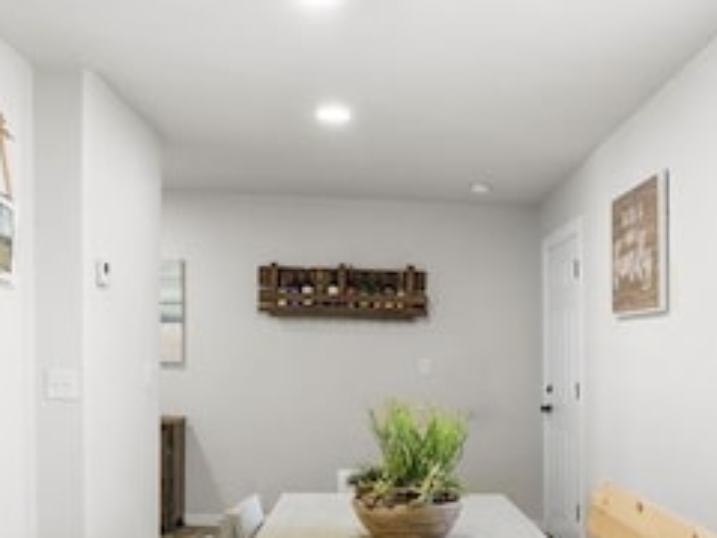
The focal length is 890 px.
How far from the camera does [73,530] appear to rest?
361 cm

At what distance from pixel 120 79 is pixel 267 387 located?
121 inches

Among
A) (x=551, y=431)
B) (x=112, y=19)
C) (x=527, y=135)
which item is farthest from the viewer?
(x=551, y=431)

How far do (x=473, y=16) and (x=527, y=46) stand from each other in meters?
0.37

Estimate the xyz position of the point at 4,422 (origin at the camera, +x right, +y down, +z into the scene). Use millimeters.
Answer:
(-1319, 587, 3383)

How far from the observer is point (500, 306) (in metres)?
6.57

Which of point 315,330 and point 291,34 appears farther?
point 315,330

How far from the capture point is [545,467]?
632 centimetres

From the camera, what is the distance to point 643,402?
3.93 meters

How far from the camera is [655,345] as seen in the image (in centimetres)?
381

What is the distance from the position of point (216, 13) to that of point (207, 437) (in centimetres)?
398

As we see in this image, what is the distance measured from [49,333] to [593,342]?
2851 mm

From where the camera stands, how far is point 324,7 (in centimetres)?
298

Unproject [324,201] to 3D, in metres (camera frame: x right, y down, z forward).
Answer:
(-0.23, -0.47, 6.58)

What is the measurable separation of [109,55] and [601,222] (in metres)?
2.65

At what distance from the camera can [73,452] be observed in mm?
3646

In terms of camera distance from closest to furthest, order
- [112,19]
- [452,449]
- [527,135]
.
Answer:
[452,449] → [112,19] → [527,135]

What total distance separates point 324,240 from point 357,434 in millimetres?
1433

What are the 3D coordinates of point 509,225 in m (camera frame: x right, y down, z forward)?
(1.14, -0.31, 6.66)

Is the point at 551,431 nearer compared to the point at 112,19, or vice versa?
the point at 112,19

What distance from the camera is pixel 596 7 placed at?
115 inches

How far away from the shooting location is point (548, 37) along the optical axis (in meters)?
3.20

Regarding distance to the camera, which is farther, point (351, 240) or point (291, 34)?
point (351, 240)
